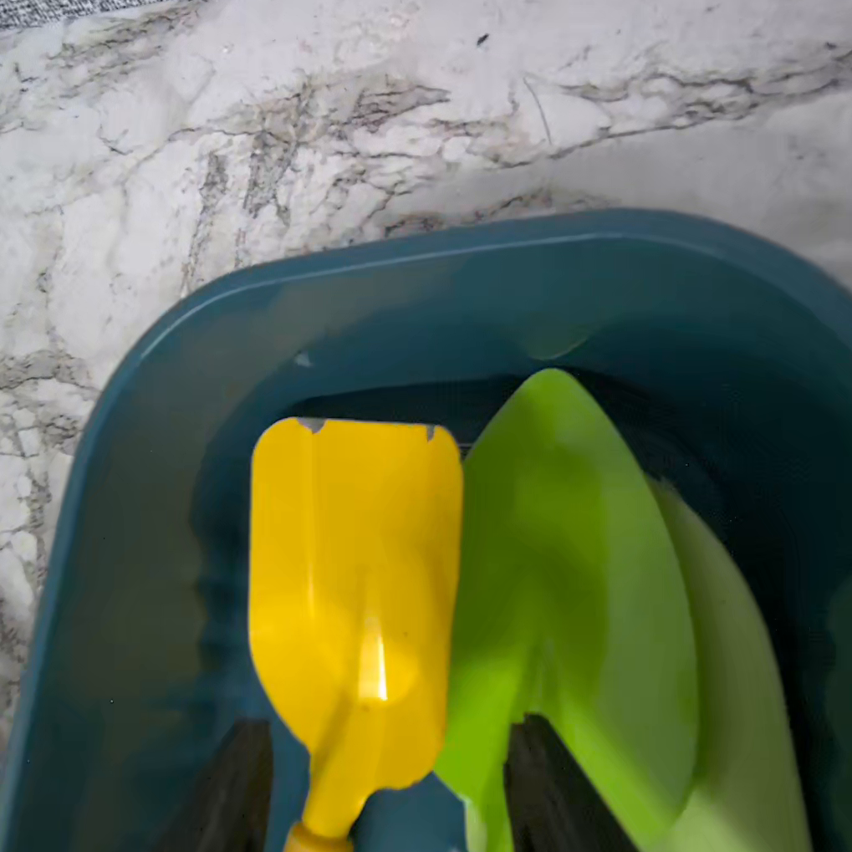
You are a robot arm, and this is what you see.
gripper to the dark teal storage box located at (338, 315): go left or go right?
Left

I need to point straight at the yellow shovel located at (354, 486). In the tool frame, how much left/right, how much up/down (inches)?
Left 0.3 in / up 1.1 in

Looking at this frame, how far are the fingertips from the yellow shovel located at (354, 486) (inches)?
1.8 in

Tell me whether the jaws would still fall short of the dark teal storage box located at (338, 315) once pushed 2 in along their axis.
Yep

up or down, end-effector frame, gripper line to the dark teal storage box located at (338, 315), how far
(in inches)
Up 2.1 in

